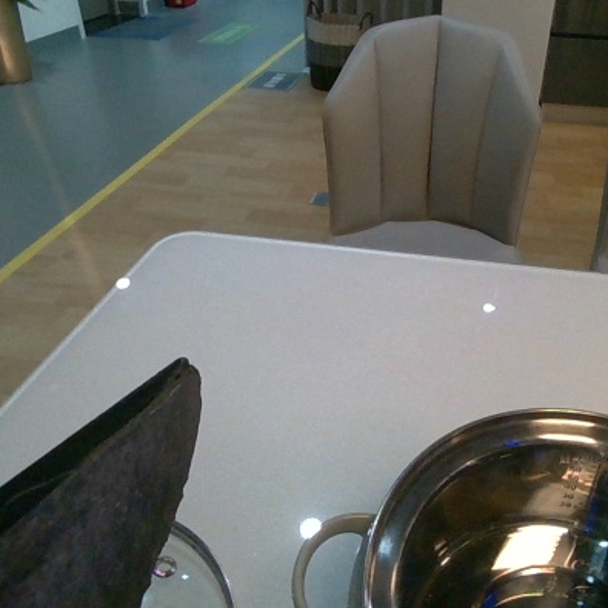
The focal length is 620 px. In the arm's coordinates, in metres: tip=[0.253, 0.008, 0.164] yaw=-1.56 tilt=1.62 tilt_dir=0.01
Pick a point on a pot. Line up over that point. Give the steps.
Pot: at (565, 525)
Going straight down, the gripper lands: below the picture
Gap right in the picture ≈ 0.109 m
Gap up in the picture ≈ 0.191 m
Picture right, in the arm's axes = (cos(yaw), sin(yaw)) = (cos(-1.56), sin(-1.56)) = (0.011, -1.000)
Picture up, in the arm's axes = (-sin(yaw), cos(yaw)) = (1.000, 0.011)
Move = gap right × picture right + gap up × picture up = 0.109 × (0.011, -1.000) + 0.191 × (1.000, 0.011) = (0.192, -0.107) m
New position = tip + move = (0.253, 0.008) + (0.192, -0.107) = (0.445, -0.099) m
Length of the move = √(0.192² + (-0.107)²) = 0.220 m
Already lined up (within 0.02 m)? 0.220 ≥ 0.02, so no
